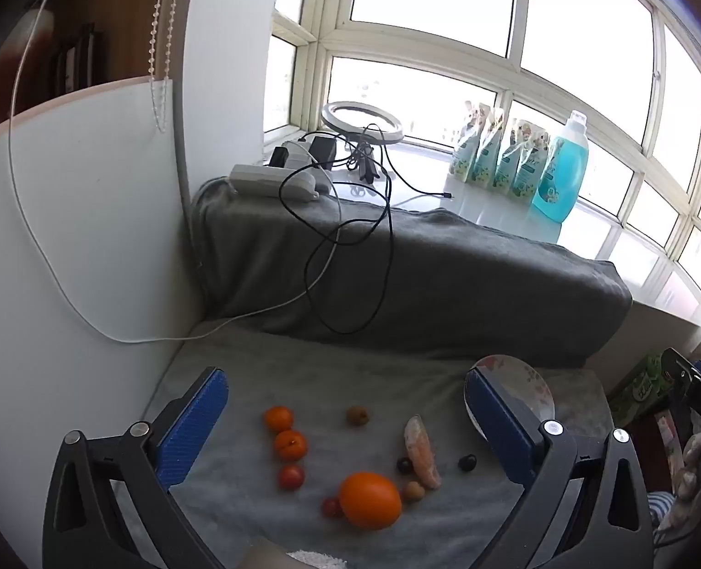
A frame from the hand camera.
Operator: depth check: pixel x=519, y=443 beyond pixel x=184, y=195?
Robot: No
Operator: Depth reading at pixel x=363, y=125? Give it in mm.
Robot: 777
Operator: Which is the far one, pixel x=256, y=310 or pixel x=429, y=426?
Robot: pixel x=256, y=310
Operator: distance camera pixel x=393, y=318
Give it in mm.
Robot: 439
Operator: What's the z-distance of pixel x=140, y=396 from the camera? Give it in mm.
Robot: 289
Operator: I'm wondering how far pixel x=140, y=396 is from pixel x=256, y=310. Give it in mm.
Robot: 246
